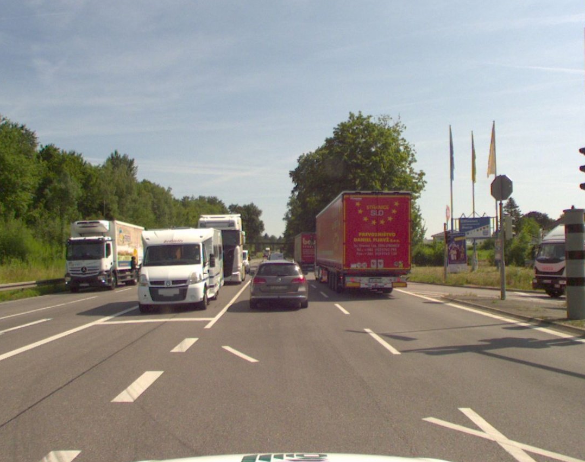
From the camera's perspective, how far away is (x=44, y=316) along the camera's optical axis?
1613 cm

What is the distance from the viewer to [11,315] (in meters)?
17.3

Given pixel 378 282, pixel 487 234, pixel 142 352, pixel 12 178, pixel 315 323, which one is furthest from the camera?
pixel 12 178

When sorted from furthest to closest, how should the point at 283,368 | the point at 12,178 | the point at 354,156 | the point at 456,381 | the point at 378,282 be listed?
1. the point at 354,156
2. the point at 12,178
3. the point at 378,282
4. the point at 283,368
5. the point at 456,381

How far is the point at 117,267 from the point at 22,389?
82.0 ft

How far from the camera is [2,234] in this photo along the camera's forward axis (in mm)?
46779

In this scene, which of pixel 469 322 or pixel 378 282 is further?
pixel 378 282

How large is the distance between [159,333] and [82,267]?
19413mm

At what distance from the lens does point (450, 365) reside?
746 centimetres

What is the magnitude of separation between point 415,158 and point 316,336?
5659cm

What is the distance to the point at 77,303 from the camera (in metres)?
21.4

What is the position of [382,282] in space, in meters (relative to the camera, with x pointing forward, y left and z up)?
(19.64, -3.33, -1.90)

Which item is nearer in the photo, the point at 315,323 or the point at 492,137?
the point at 315,323

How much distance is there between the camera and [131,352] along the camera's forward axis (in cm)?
875

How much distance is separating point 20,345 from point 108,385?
4.96 m

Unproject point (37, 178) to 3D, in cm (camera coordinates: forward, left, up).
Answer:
(6156, 3004, 600)

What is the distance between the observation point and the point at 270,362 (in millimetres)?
7665

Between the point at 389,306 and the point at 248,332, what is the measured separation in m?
6.92

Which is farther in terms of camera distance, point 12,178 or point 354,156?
point 354,156

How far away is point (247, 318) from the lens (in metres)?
13.8

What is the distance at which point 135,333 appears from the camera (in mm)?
10955

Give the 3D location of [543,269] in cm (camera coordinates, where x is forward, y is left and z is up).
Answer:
(2490, -1174, -179)

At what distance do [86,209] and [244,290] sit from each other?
53.9 metres
